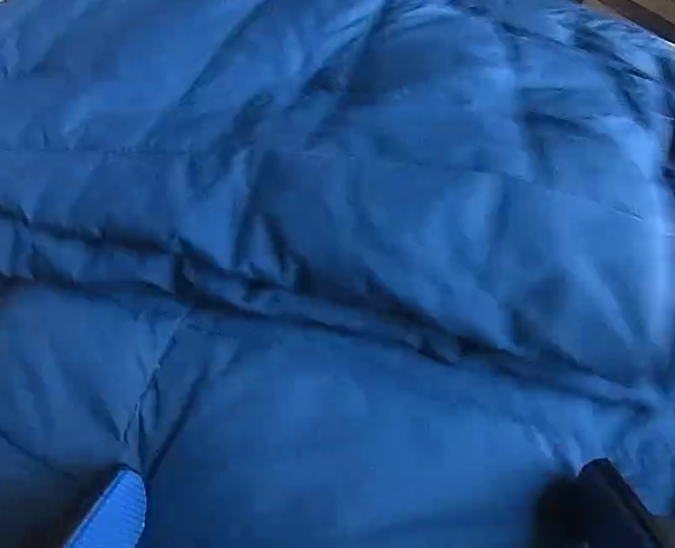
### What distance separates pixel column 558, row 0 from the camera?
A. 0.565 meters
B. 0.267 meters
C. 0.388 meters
B

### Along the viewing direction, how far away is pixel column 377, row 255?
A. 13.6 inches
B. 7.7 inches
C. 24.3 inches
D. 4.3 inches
D

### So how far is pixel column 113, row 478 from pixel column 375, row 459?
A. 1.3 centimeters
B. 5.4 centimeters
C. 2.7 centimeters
B

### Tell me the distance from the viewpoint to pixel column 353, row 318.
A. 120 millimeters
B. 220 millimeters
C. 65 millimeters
A

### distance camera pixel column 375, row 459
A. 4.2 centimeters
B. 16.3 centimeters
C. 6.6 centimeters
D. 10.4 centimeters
D

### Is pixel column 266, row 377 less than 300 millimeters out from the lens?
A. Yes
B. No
A

